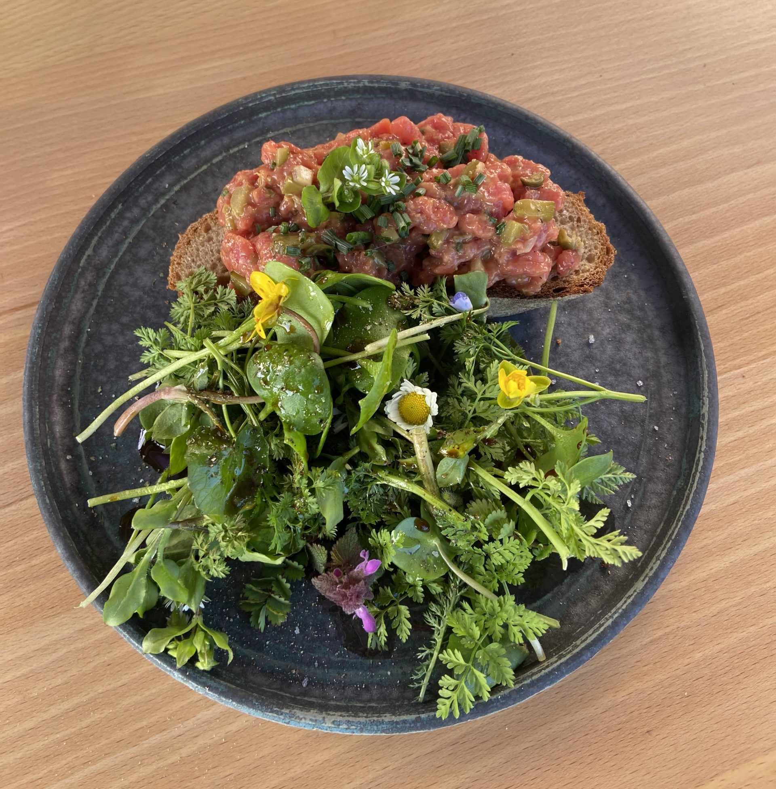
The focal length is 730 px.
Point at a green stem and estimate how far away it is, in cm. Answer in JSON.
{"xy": [162, 374], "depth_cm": 23.3}
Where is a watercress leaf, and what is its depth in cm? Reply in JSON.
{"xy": [378, 385], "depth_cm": 21.9}
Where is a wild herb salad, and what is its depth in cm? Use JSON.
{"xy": [358, 470], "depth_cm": 23.7}
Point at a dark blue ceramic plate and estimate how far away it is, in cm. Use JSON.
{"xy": [587, 332], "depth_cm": 29.2}
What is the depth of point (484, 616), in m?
0.232
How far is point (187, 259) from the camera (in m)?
0.274
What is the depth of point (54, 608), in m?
0.275
